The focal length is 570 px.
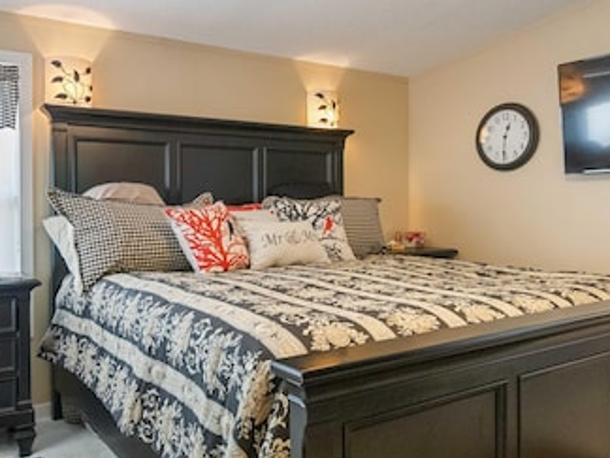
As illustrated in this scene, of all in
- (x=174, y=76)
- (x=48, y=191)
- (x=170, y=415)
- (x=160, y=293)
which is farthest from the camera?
(x=174, y=76)

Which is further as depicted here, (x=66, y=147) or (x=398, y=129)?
(x=398, y=129)

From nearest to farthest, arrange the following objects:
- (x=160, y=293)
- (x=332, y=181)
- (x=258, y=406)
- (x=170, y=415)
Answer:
(x=258, y=406) → (x=170, y=415) → (x=160, y=293) → (x=332, y=181)

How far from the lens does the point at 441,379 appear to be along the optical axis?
1.49 meters

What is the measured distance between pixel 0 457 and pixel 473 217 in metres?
3.57

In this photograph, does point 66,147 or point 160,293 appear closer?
point 160,293

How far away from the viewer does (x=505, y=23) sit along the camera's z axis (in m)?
4.06

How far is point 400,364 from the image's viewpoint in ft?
4.48

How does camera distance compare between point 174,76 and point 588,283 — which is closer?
point 588,283

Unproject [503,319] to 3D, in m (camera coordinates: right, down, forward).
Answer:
(0.58, 0.27, 1.78)

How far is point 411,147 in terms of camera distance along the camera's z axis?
16.4 feet

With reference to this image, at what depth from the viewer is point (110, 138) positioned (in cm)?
331

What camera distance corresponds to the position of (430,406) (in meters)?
1.48

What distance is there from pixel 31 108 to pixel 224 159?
123 centimetres

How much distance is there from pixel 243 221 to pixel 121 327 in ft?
3.42

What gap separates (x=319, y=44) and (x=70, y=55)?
1.68m

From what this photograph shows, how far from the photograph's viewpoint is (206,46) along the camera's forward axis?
379 centimetres

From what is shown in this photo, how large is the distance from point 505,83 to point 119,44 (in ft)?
8.91

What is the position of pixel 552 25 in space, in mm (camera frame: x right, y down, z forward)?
(1629, -1357, 4067)

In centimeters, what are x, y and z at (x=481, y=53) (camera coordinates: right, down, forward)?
(129, -131, 448)

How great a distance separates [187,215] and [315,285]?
94 centimetres

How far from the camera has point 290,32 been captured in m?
3.78

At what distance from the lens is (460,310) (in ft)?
5.92
